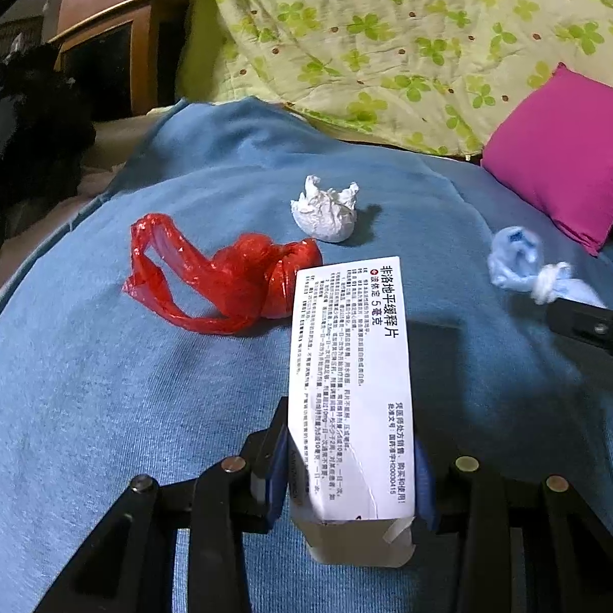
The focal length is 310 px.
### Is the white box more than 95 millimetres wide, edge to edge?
no

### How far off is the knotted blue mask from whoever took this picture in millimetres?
142

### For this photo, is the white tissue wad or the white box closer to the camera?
white box

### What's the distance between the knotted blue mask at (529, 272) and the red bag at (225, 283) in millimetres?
160

